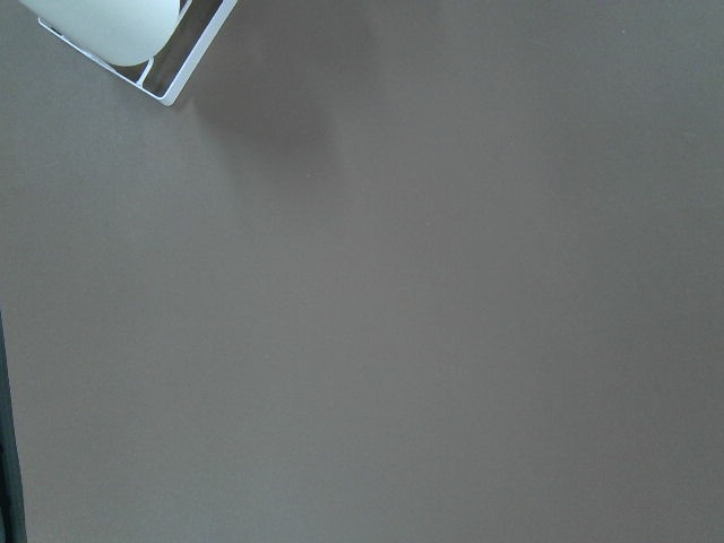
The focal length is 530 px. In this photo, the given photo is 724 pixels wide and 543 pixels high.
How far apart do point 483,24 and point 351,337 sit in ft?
0.850

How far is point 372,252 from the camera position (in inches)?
15.65

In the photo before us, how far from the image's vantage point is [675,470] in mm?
366

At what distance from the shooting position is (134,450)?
0.405 meters

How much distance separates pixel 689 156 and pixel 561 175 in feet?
0.300

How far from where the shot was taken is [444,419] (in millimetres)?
384

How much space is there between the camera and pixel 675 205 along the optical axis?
378 millimetres

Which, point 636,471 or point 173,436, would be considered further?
point 173,436

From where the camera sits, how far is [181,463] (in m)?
0.401

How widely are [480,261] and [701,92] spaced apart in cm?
20.3

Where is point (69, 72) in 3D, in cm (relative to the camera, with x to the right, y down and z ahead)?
(-24.2, -16.6, 43.2)

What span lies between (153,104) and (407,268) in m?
0.244

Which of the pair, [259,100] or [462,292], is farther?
[259,100]

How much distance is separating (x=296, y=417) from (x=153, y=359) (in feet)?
0.399

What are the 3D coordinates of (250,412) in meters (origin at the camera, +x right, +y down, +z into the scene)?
(-0.085, 0.104, 0.398)

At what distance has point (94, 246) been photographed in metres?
0.420

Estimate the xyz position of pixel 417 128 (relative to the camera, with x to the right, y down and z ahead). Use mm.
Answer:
(42, -111, 401)

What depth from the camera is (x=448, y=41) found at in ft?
1.322

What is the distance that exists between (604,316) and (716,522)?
159 millimetres

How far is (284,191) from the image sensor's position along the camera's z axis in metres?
0.407

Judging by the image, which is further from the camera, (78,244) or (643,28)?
(78,244)
